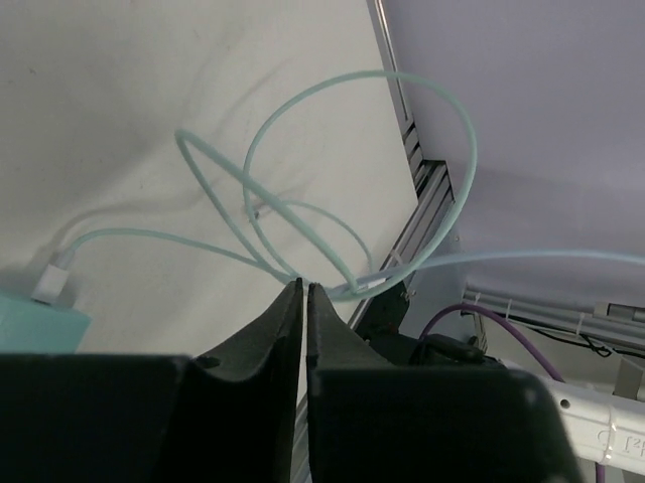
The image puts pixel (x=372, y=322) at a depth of 0.44 m.
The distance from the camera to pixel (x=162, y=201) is 0.23 m.
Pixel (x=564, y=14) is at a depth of 0.37 m.
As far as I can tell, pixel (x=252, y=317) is 0.31 m from the camera.
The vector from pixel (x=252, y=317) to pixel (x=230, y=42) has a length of 0.20 m.
